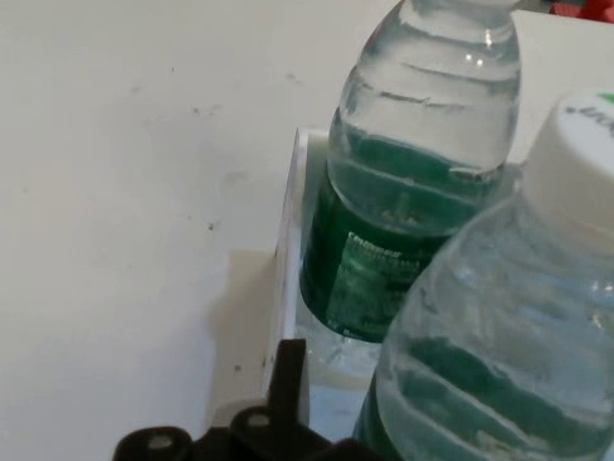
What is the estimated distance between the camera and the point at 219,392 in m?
0.31

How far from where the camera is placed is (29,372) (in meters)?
0.30

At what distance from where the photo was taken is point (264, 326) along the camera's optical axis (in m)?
0.33

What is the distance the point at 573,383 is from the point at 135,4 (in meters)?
0.41

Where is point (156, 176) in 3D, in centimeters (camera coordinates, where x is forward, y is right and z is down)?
(38.7, -7.6, -2.7)

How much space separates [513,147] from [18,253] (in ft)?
0.91

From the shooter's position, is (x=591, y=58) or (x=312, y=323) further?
(x=591, y=58)

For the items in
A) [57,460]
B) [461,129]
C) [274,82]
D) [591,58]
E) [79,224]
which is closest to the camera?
[461,129]

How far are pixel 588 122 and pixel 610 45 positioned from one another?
0.46 metres

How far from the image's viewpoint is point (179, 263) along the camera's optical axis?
1.148ft

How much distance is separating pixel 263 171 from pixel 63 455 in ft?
0.58

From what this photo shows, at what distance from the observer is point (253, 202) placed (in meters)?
0.38

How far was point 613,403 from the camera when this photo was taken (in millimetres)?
159

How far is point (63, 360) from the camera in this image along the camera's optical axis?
0.31m

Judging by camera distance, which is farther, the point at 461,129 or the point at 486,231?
the point at 461,129

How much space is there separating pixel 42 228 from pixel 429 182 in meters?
0.20

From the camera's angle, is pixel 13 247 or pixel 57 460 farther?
pixel 13 247

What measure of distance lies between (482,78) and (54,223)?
0.724 ft

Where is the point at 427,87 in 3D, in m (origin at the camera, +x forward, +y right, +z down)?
(0.218, 0.035, -0.041)

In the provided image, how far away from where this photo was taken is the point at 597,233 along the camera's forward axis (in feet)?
0.45

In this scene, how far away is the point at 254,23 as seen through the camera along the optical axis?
19.59 inches

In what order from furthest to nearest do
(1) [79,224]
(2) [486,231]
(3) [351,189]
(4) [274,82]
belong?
(4) [274,82]
(1) [79,224]
(3) [351,189]
(2) [486,231]

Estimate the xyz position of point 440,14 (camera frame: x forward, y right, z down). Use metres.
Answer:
(0.207, 0.037, -0.059)
